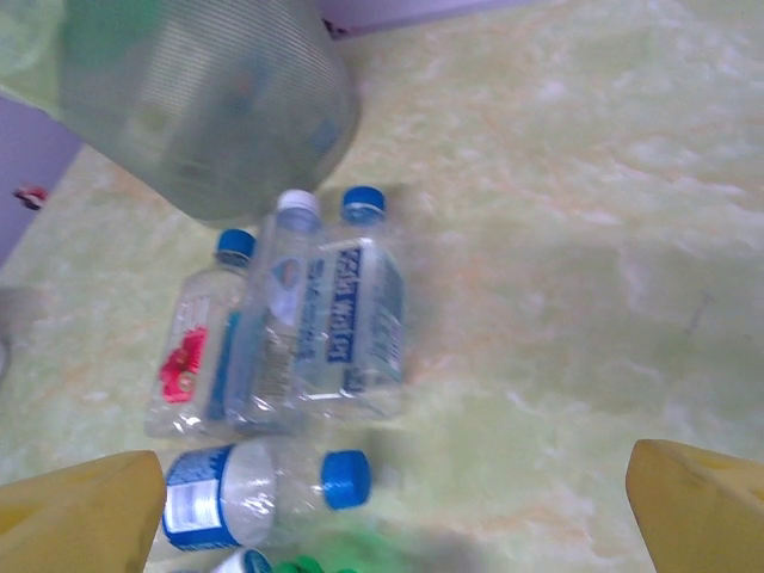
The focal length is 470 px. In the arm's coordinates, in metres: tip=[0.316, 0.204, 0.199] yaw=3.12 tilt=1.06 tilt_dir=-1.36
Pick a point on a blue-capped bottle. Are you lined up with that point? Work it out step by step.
Blue-capped bottle: at (349, 367)
Spot straight below the gripper: (535, 539)
Error right in the picture ~ -0.076 m
Error up in the picture ~ 0.084 m
Picture right, in the arm's axes = (cos(yaw), sin(yaw)) = (cos(3.12), sin(3.12)) = (-1.000, 0.022)
Picture up, in the arm's axes = (-sin(yaw), cos(yaw)) = (-0.022, -1.000)
Move = error right * picture right + error up * picture up = -0.076 * (-1.000, 0.022) + 0.084 * (-0.022, -1.000) = (0.074, -0.086) m
Goal = tip + move = (0.316, 0.204) + (0.074, -0.086) = (0.390, 0.118) m
Length of the move = sqrt(0.074**2 + (-0.086)**2) = 0.113 m
Lined up (within 0.02 m)? 0.113 >= 0.02, so no
